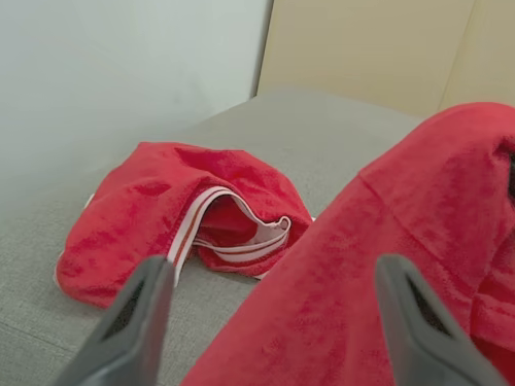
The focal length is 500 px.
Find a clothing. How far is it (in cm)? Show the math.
Location: (191, 197)
Edges: (68, 235), (296, 192)
Size in the image = √((296 − 68)² + (235 − 192)²) = 232 px
Actual size ≈ 19.8 cm
Distance = focal length × actual size ÷ size in the image = 500 × 19.8 ÷ 232 = 42.7 cm
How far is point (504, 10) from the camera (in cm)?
131.3
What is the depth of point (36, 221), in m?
0.479
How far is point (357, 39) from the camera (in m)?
1.469
